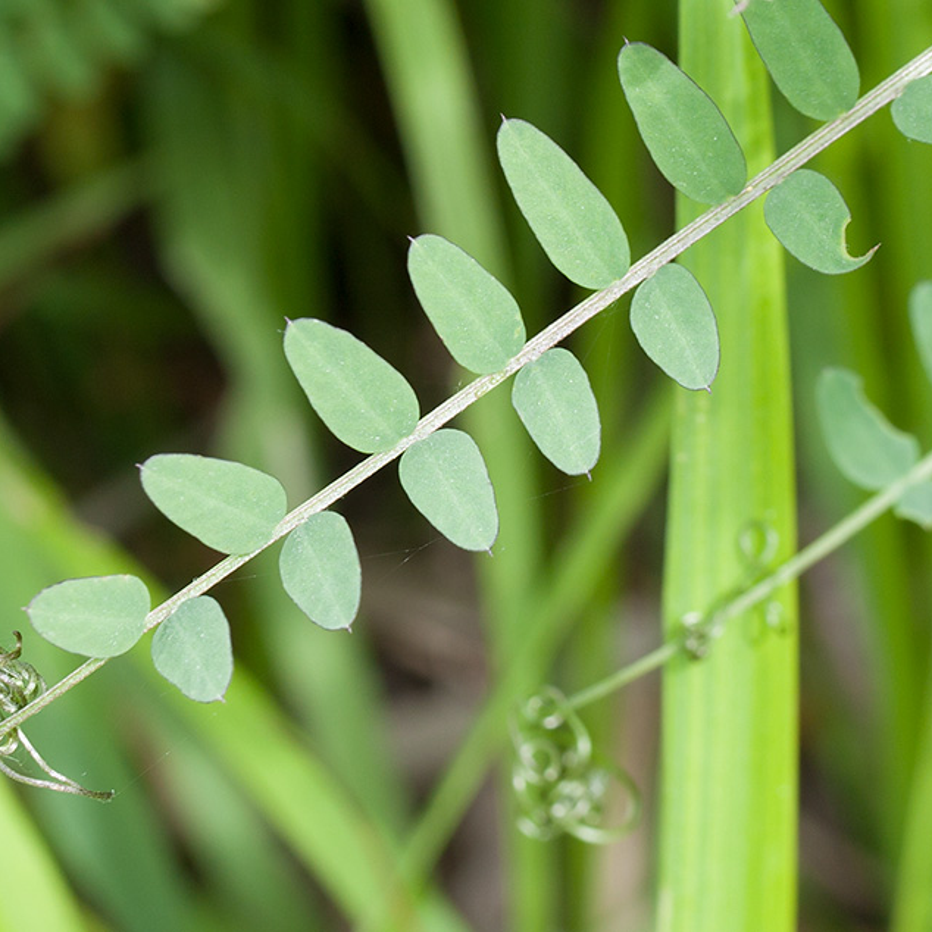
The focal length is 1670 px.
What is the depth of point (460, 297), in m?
0.153
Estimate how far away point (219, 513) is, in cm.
14.9
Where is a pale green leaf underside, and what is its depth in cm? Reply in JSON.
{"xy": [562, 208], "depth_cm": 15.3}
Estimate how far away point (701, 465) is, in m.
0.187
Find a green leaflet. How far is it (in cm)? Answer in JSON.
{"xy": [794, 37], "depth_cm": 15.9}
